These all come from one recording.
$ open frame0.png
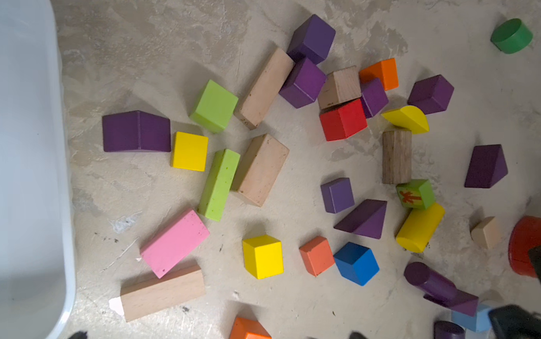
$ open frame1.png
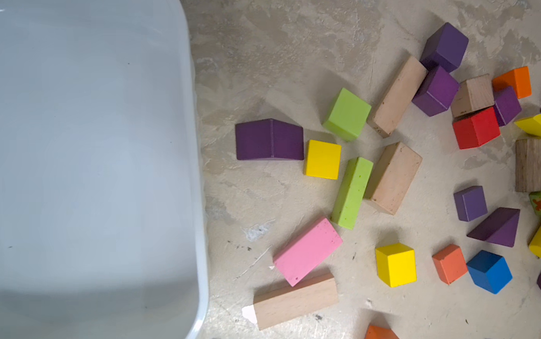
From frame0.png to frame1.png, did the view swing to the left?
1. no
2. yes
2. yes
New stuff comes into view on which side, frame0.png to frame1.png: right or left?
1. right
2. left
2. left
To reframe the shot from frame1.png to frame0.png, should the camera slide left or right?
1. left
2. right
2. right
